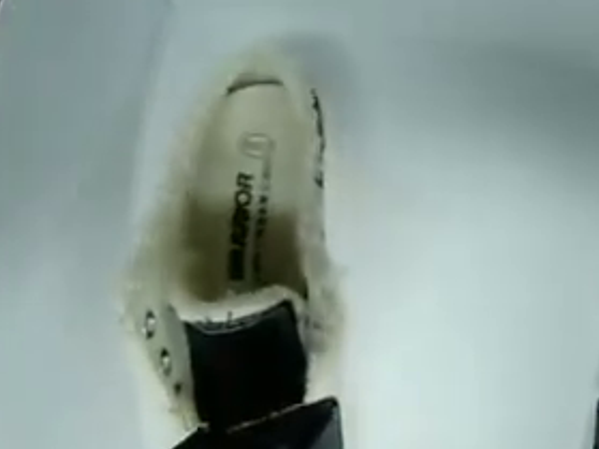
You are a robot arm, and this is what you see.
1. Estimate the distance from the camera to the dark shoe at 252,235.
0.218 metres
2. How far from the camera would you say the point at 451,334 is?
0.236 metres
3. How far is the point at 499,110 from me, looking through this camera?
0.232 metres
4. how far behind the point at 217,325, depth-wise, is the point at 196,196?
0.050 metres
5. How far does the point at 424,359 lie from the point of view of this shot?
0.238 metres
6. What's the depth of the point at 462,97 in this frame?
0.233 metres
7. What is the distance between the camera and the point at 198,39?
0.244 metres
